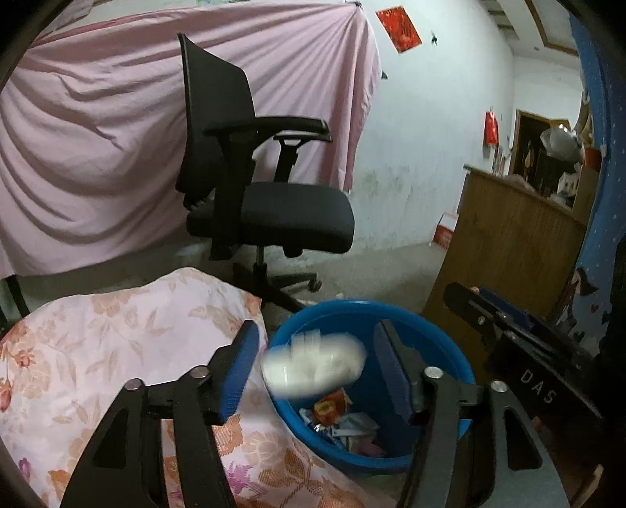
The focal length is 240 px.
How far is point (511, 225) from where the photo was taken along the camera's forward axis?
477 mm

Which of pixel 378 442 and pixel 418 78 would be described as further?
pixel 418 78

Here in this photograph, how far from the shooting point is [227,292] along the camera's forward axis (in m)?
0.29

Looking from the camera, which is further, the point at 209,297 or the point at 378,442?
the point at 378,442

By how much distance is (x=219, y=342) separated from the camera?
198 mm

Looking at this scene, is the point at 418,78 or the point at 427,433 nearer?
the point at 427,433

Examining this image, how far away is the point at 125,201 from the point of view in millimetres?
659

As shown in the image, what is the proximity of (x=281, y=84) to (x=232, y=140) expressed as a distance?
676 millimetres

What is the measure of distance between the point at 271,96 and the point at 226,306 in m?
0.91

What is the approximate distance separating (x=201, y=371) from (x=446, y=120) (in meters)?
2.06

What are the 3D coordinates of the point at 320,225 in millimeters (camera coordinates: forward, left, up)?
(519, -14, 84)

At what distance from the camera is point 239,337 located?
0.324 ft

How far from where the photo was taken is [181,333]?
0.19 metres

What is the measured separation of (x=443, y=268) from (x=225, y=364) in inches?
29.35

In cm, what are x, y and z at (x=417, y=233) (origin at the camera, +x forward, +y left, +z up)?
(182.7, -84.7, 25.0)

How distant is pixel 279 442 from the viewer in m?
0.14

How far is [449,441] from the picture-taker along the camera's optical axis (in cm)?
4.3
